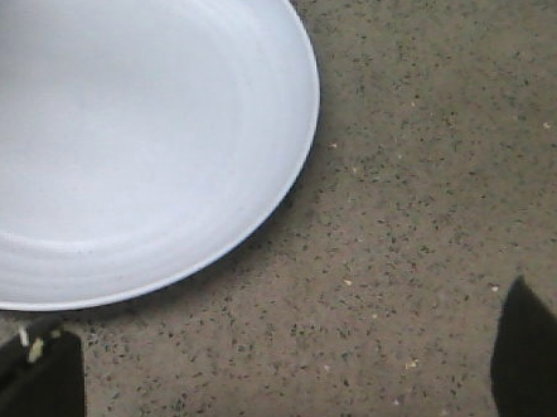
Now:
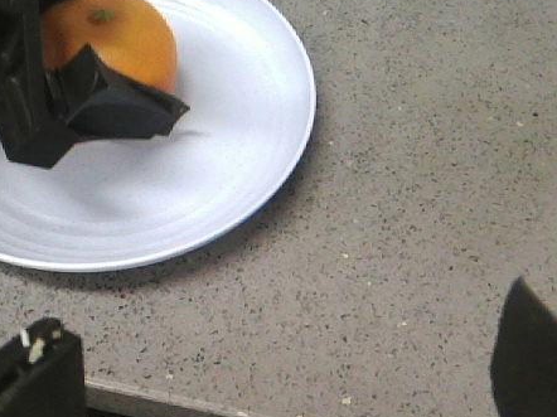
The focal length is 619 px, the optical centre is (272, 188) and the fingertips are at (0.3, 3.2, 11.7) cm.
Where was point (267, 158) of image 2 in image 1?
[261, 165]
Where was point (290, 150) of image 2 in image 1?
[288, 159]
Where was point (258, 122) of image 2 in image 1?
[252, 121]
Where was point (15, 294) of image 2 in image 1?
out of view
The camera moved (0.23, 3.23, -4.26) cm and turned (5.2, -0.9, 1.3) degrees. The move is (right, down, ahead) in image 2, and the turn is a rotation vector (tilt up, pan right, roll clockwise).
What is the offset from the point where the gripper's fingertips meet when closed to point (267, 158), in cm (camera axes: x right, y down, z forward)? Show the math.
Match in image 1: (261, 165)
Lens distortion: small
Without the rotation = (261, 165) rotated by (-5.2, 0.9, -1.3) degrees = (271, 221)
Parallax in y = 221 - 158 = 63 px
Pixels from centre = 221 - 188 = 33 px
Depth = (focal length · move down - pixels from centre · move ahead) / parallax = (619 · 3.23 - 33 · (-4.26)) / 63 = (1999.37 - (-140.58)) / 63 = 2139.95 / 63 = 34.0 cm
Right of the camera = (x - centre x) · depth / focal length = (267 - 272) · 34.0 / 619 = -0.3 cm
Down from the camera = (y - centre y) · depth / focal length = (158 - 188) · 34.0 / 619 = -1.6 cm
Offset = (right, down, depth) - fingertips = (-0.3, -1.6, 34.0) - (0.3, 3.2, 11.7) = (-0.6, -4.8, 22.3) cm
Is that point where the fingertips would close? no
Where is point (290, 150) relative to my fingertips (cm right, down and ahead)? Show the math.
Match in image 1: (288, 159)
Lens distortion: small
Without the rotation = (288, 159) rotated by (-5.2, 0.9, -1.3) degrees = (298, 215)
Parallax in y = 215 - 150 = 65 px
Pixels from centre = 215 - 188 = 27 px
Depth = (focal length · move down - pixels from centre · move ahead) / parallax = (619 · 3.23 - 27 · (-4.26)) / 65 = (1999.37 - (-115.02)) / 65 = 2114.39 / 65 = 32.5 cm
Right of the camera = (x - centre x) · depth / focal length = (290 - 272) · 32.5 / 619 = 0.9 cm
Down from the camera = (y - centre y) · depth / focal length = (150 - 188) · 32.5 / 619 = -2.0 cm
Offset = (right, down, depth) - fingertips = (0.9, -2.0, 32.5) - (0.3, 3.2, 11.7) = (0.6, -5.2, 20.8) cm
Is that point where the fingertips would close? no
